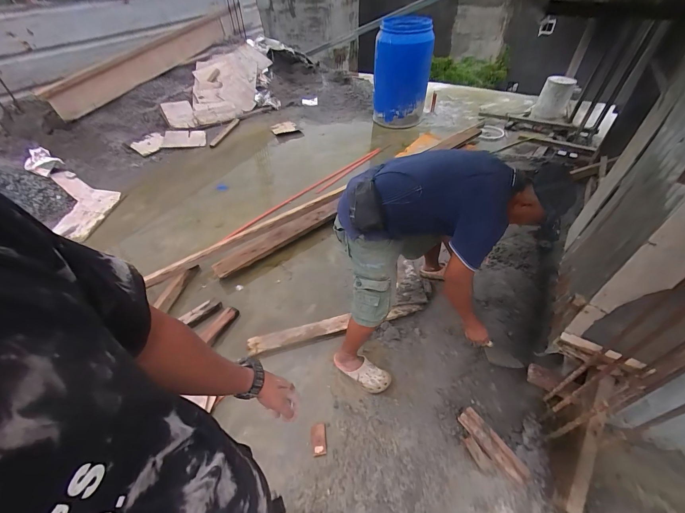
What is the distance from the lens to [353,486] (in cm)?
115.1

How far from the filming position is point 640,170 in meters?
1.211

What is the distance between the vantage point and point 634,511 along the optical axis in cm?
103.2

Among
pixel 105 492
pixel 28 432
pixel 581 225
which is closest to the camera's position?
pixel 28 432

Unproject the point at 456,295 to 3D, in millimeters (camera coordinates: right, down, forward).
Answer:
(425, 144, 1144)

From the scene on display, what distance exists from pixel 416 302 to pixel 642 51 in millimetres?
2128

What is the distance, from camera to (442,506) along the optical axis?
3.605 ft

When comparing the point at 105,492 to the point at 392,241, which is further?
the point at 392,241

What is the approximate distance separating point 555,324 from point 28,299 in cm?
171.2

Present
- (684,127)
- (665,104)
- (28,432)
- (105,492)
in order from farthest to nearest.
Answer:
(665,104) → (684,127) → (105,492) → (28,432)

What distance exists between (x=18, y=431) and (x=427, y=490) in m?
1.341

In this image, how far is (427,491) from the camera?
3.714ft

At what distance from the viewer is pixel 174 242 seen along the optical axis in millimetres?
2046

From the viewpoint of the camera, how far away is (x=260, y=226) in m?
2.046

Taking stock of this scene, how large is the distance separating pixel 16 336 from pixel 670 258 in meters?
1.167

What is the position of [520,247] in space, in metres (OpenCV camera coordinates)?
(1.029, -0.055, 1.784)

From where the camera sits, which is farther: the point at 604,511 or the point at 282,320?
the point at 282,320

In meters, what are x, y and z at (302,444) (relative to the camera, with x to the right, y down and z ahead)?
(-0.161, 0.755, 1.236)

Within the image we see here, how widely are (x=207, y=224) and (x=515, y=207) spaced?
186.8 centimetres

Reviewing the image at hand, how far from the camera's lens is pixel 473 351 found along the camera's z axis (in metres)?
1.427

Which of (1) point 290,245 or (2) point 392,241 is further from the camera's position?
(1) point 290,245

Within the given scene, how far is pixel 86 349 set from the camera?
0.197 m

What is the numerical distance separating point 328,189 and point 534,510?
1972mm
